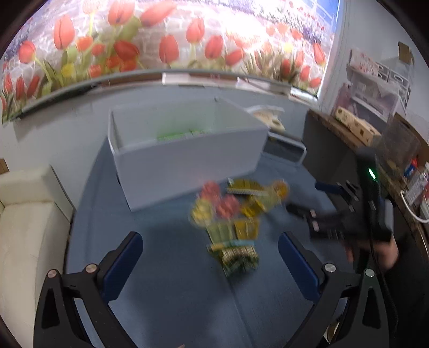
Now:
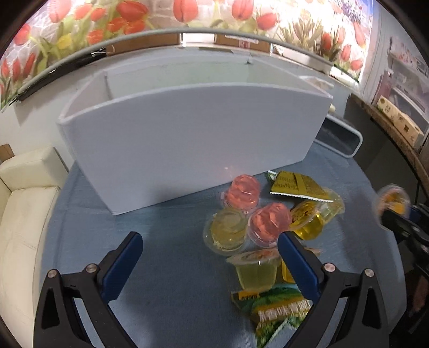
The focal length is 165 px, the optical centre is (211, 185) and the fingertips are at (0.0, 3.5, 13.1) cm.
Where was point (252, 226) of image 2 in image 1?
[216, 211]
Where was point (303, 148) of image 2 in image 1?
[251, 162]
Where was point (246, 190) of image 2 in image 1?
[212, 190]
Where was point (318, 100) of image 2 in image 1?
[256, 132]
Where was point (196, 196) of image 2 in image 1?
[182, 196]
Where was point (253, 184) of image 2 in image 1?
[216, 187]
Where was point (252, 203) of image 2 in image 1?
[216, 198]
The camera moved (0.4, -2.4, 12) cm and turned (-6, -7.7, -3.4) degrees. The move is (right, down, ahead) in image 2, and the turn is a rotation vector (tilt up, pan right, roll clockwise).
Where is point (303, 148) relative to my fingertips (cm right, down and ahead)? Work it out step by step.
Same point in image 1: (251, 162)
Lens distortion: too large to triangulate
Depth ≈ 21.2 cm
Right of the camera ≈ 13.5 cm
Down from the camera ≈ -5.4 cm
Offset = (right, down, depth) − fingertips = (13.5, -5.4, 21.2) − (0.0, 3.5, 13.1) = (13.5, -8.9, 8.1) cm
If I closed now, would that point be between the fingertips? no
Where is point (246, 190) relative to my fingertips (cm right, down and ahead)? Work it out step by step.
Same point in image 1: (212, 190)
Lens distortion: too large to triangulate
Depth ≈ 16.2 cm
Right of the camera = (x − centre x) × depth ÷ focal length = (246 − 211) × 16.2 ÷ 165 = 3.4 cm
Down from the camera = (y − centre y) × depth ÷ focal length = (190 − 185) × 16.2 ÷ 165 = 0.5 cm
Offset = (right, down, depth) − fingertips = (3.4, 0.5, 16.2) − (0.0, 3.5, 13.1) = (3.4, -3.0, 3.1) cm
If I closed now, would that point be between the fingertips? no
